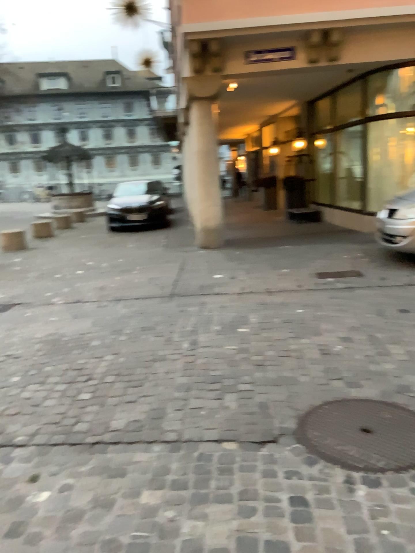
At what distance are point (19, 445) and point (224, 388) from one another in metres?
1.24

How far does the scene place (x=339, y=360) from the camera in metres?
3.26

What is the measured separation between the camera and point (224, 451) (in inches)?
91.7

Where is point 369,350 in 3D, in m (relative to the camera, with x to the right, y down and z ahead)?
(1.19, 0.58, 3.39)

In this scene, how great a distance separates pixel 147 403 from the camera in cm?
286

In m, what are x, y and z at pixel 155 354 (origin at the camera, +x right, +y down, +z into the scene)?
(-0.40, 0.65, 3.61)

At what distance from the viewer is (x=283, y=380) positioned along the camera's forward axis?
9.99ft

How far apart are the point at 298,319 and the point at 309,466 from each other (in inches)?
81.5

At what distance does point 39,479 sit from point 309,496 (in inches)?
49.6

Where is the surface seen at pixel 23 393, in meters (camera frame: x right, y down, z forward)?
(-1.23, 0.83, 3.12)

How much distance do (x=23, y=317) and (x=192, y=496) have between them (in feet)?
10.9

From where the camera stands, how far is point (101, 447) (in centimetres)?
244

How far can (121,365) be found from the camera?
3453 mm

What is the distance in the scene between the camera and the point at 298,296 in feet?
16.0

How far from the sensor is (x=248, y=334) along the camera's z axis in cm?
387

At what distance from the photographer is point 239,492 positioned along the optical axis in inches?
79.1

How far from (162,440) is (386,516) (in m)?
1.14

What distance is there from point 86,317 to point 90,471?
2.52m
